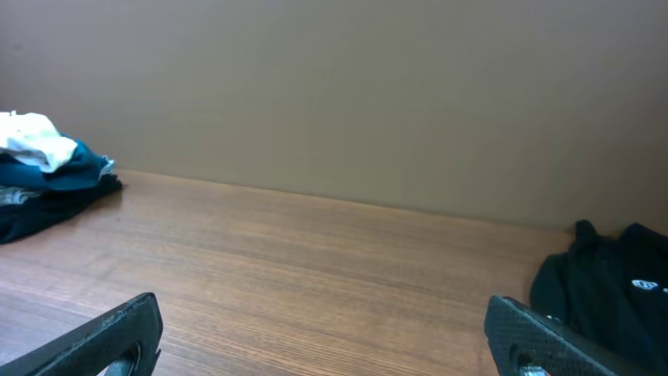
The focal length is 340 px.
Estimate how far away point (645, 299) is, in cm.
40.3
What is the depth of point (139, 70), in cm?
66.8
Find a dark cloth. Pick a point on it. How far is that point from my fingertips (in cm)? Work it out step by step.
Where the fingertips would meet: at (329, 311), depth ≈ 9.5 cm
Dark cloth: at (28, 217), depth ≈ 49.9 cm
Ahead = object depth − fingertip depth = 49.9 − 9.5 = 40.4 cm
Right of the fingertips ≈ -44.9 cm
Down from the fingertips ≈ 1.1 cm
Total distance = √(ahead² + right² + down²) = √(40.4² + (-44.9)² + 1.1²) = 60.4 cm
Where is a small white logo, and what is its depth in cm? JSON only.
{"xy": [641, 283], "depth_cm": 42.9}
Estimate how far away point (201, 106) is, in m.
0.663
